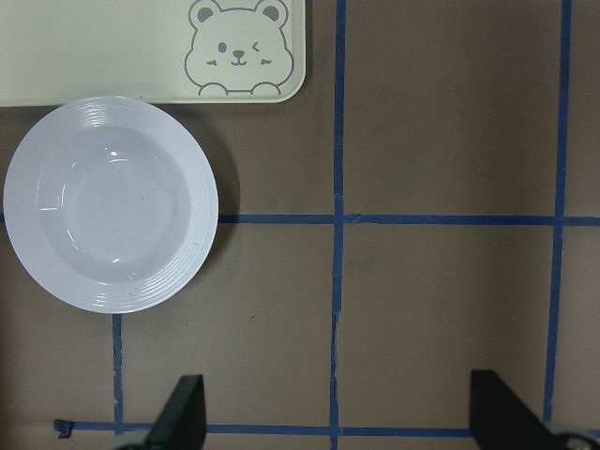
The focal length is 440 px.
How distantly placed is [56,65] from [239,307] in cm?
32.9

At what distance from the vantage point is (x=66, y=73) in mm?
468

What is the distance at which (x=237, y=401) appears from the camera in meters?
0.494

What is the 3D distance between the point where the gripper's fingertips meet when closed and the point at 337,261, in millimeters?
321

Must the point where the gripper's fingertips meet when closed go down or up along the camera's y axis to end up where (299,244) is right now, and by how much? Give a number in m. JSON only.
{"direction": "up", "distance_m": 0.037}

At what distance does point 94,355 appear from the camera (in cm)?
49.3

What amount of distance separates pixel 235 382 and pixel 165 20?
0.402 meters

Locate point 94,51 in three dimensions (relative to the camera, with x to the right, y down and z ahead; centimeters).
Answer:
(-22.2, -18.6, 46.5)

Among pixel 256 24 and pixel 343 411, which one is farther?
pixel 343 411

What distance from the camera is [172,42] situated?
0.463 m

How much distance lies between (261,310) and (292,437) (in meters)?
0.150

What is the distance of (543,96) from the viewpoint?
462 millimetres

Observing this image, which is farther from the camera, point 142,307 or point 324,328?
point 324,328

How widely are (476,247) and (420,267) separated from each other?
0.065 meters

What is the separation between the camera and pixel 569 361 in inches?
19.02

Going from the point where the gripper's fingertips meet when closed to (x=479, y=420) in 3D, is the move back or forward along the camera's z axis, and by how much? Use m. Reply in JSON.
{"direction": "back", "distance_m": 0.021}

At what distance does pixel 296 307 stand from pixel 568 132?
348mm

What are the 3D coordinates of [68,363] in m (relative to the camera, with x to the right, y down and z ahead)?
(-0.265, 0.157, 0.495)

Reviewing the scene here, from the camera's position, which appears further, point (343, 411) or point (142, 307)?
point (343, 411)

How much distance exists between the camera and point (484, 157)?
0.468 meters

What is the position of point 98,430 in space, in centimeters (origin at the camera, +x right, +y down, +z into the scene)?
(-23.4, 23.7, 50.0)

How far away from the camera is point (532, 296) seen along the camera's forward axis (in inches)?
18.84

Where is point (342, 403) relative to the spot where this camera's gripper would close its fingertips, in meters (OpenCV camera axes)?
(0.034, 0.144, 0.331)

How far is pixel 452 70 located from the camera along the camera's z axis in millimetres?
462

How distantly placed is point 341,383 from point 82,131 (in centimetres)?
38.8
